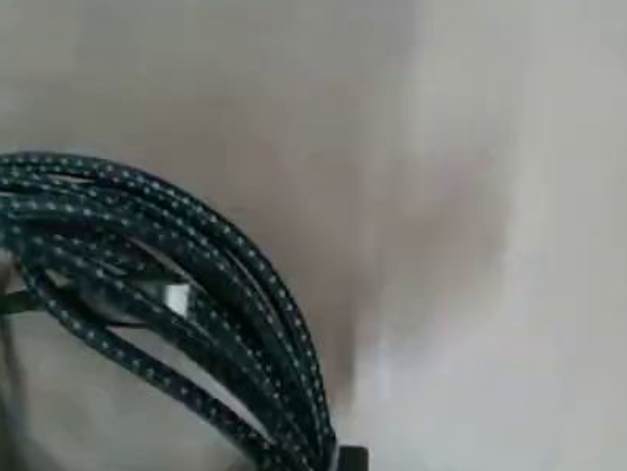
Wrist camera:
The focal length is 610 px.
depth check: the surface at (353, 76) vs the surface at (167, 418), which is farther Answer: the surface at (167, 418)
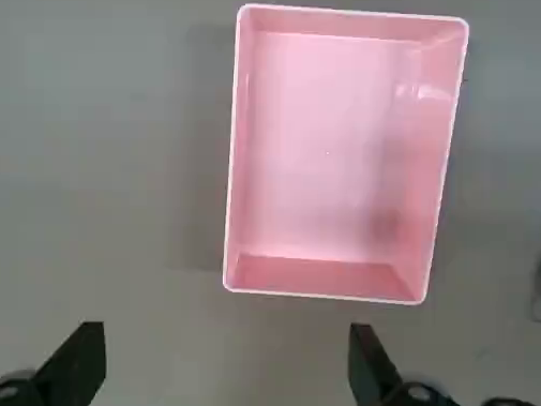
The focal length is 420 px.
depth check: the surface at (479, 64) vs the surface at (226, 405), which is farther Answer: the surface at (226, 405)
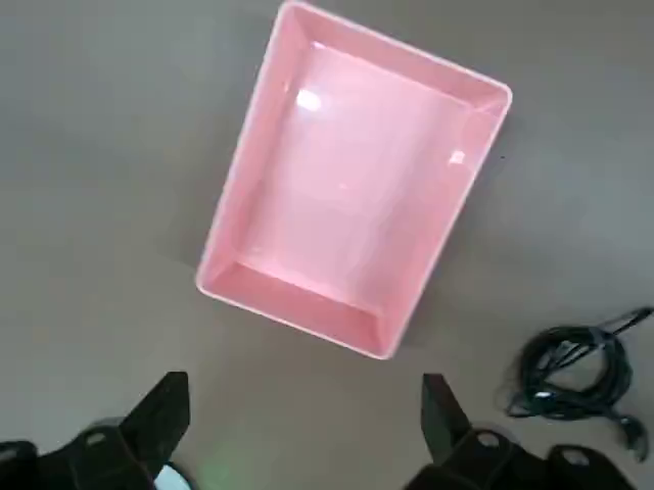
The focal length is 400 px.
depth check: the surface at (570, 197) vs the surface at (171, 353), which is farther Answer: the surface at (171, 353)
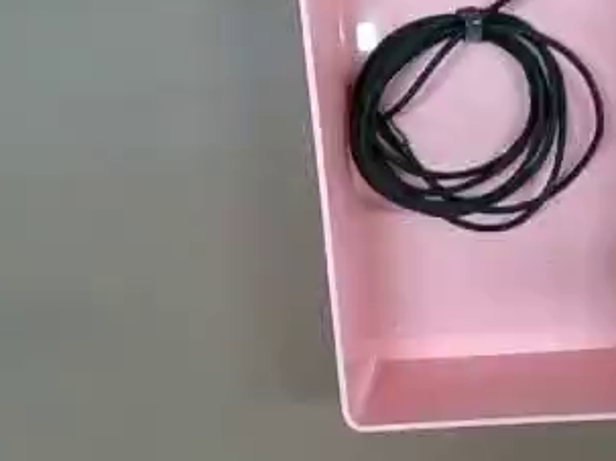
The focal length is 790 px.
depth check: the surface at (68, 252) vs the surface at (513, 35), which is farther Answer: the surface at (68, 252)
